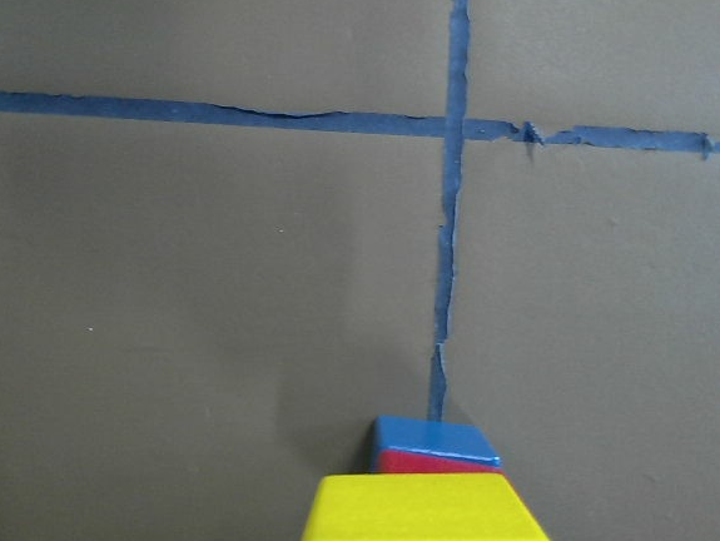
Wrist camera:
Query: Does point (242, 443) lie beyond 0.21 meters of the camera?
Result: Yes.
Query: Guess how far point (606, 51) is from the lens.
Result: Looks like 0.281 meters.
Query: Tell me the distance from the viewpoint to point (55, 13).
Result: The camera is 0.280 meters from point (55, 13).
Query: Let me know the depth of point (61, 173).
Result: 0.280 meters or so.
Query: So how far away from us is point (143, 408) in this picture?
Result: I'd estimate 0.280 meters.
